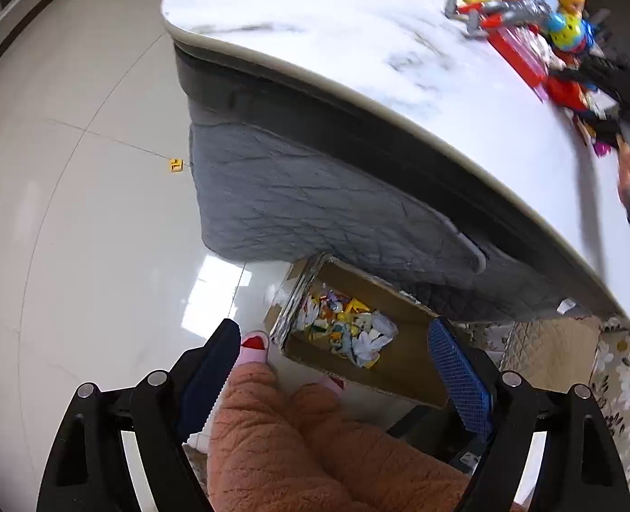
**Question:** What depth would a depth sensor at the camera report for the cardboard box seen at (402, 355)? Answer in a sentence.
**Answer:** The scene depth at the cardboard box seen at (402, 355) is 0.743 m.

**Question:** Along the optical axis, what's the offset from the white marble table seen at (334, 32) to the grey quilted skirt seen at (315, 201)? Answer in a sentence.
**Answer:** The front-to-back separation from the white marble table seen at (334, 32) back to the grey quilted skirt seen at (315, 201) is 0.176 m.

**Question:** which one closer to camera, the spot at pixel (304, 373) or the spot at pixel (464, 47)? Answer in a sentence.
**Answer:** Of the spot at pixel (464, 47) and the spot at pixel (304, 373), the one nearer the lens is the spot at pixel (464, 47).

**Question:** Say the depth of the spot at pixel (396, 360). Answer in a sentence.
**Answer:** From the lens, the spot at pixel (396, 360) is about 0.760 m away.

**Question:** I want to know how far the spot at pixel (241, 285) is from the camera. Use a full sentence.
**Answer:** The camera's distance to the spot at pixel (241, 285) comes out to 0.814 m.

